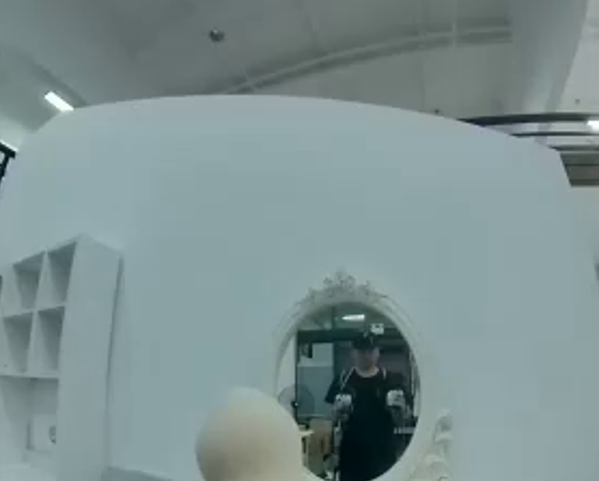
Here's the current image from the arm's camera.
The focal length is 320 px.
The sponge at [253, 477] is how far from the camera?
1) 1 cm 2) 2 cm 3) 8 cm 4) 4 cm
3

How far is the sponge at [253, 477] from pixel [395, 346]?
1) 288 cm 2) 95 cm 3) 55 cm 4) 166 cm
2

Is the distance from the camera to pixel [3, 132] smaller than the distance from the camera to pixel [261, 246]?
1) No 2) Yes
1

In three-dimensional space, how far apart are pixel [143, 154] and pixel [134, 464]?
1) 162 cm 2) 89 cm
1

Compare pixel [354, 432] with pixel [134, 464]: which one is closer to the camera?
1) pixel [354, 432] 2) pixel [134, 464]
1

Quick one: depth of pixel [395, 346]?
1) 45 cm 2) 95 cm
2

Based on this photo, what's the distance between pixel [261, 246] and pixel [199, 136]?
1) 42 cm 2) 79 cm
2

